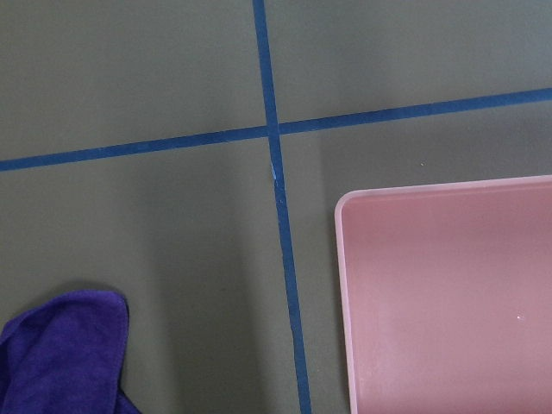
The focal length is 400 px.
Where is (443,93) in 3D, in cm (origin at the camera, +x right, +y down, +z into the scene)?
(14.5, -9.8, 34.8)

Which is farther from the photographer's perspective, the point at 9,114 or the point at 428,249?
the point at 9,114

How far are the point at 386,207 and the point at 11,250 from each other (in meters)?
0.355

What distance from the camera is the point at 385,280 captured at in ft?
1.163

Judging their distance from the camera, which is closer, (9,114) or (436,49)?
(436,49)

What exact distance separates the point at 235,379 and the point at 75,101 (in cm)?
29.9

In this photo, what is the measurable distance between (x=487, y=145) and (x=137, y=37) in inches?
12.85

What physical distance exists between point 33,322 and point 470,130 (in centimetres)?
43.5

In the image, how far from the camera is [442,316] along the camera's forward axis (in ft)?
1.154

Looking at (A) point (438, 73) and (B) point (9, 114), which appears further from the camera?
(B) point (9, 114)

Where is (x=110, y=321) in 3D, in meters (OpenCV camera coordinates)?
(-0.156, 0.108, 0.373)

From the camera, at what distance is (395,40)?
0.348 metres

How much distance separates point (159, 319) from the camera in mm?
375

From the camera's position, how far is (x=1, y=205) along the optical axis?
1.244ft

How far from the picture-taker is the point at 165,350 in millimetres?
376

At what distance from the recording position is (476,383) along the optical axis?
35.2cm

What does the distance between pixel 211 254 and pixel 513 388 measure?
0.963ft

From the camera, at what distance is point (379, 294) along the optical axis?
0.356 metres

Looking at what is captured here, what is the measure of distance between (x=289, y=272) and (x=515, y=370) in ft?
0.708

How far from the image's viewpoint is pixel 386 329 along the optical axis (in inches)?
14.05

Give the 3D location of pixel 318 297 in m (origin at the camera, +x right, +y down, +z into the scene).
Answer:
(0.038, 0.083, 0.363)
